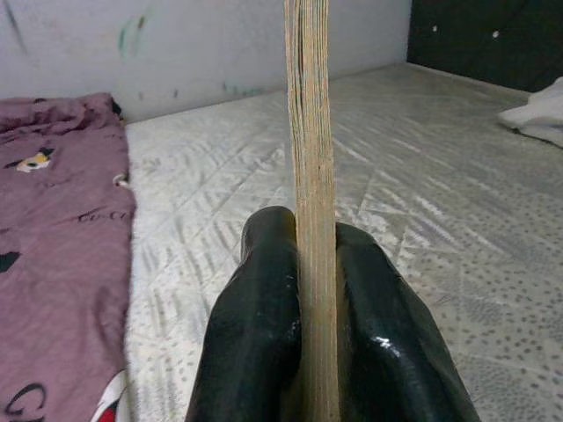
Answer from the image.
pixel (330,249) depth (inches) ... 2.9
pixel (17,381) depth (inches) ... 17.8
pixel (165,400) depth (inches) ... 17.4
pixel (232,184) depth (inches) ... 33.9
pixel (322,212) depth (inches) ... 2.9
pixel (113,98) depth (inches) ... 49.0
